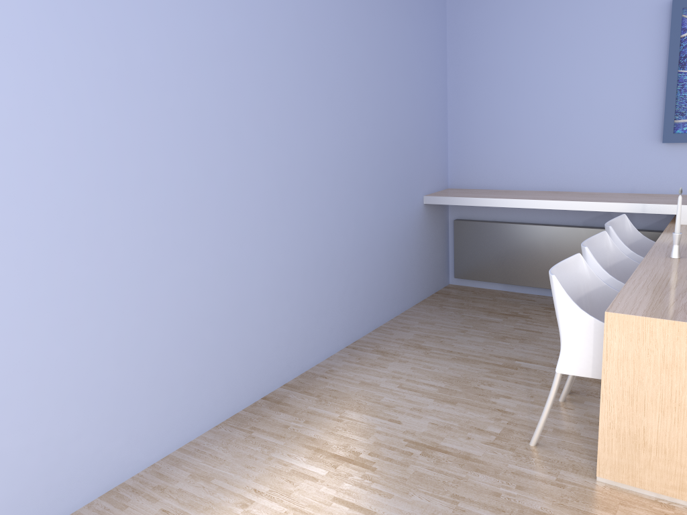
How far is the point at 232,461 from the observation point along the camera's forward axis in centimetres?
268

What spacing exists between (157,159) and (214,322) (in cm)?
84

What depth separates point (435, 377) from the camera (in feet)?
11.2

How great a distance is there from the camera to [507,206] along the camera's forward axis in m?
4.29

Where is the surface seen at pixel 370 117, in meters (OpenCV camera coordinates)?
(0.17, -0.92, 3.92)

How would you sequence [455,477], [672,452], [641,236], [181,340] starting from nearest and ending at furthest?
1. [672,452]
2. [455,477]
3. [181,340]
4. [641,236]

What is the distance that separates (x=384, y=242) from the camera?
4219 mm

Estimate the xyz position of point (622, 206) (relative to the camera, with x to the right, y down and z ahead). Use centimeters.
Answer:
(181, -33, 386)

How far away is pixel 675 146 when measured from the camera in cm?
402

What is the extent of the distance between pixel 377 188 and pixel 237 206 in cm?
135

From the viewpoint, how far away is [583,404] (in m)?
3.01

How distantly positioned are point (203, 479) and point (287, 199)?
1.50 m

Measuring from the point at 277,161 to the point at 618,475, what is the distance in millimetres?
2167

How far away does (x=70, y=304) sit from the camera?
229 centimetres

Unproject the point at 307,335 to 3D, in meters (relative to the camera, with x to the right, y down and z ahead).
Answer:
(-0.21, 0.47, 3.56)

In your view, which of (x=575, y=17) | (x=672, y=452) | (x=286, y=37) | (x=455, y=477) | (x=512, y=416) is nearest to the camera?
(x=672, y=452)

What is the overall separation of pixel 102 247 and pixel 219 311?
29.0 inches

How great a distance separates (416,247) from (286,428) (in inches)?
83.5

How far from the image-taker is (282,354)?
3.38 m

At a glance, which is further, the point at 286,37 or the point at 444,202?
the point at 444,202

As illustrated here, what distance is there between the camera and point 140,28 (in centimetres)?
243

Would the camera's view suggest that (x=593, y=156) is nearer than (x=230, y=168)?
No

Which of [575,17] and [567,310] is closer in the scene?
[567,310]
